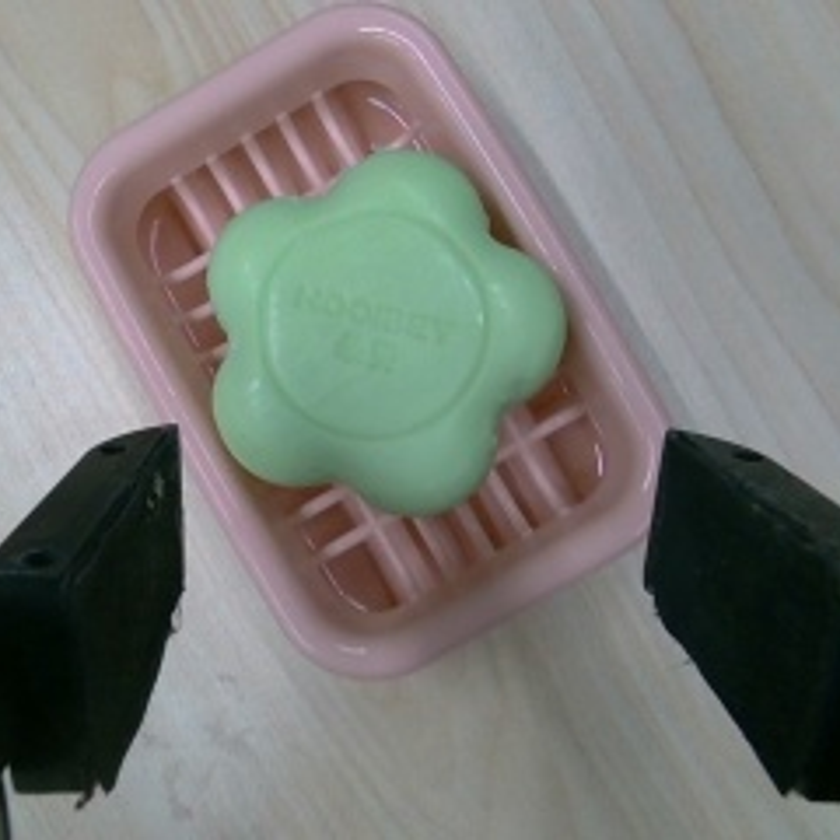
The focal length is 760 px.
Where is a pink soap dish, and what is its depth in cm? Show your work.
Pixel: (386, 586)
Edges: (222, 71), (520, 606)
Apparent size = sqrt((520 - 222)^2 + (606 - 71)^2) = 612 px
Real size ≈ 12.0 cm
Depth = focal length * real size / apparent size = 760 * 12.0 / 612 = 14.9 cm
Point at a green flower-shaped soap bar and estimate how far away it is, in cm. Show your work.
Pixel: (390, 320)
Edges: (210, 283), (550, 368)
Apparent size = sqrt((550 - 210)^2 + (368 - 283)^2) = 350 px
Real size ≈ 6.0 cm
Depth = focal length * real size / apparent size = 760 * 6.0 / 350 = 13.0 cm
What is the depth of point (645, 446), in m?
0.143
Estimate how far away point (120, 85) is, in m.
0.188
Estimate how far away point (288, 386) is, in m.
0.128
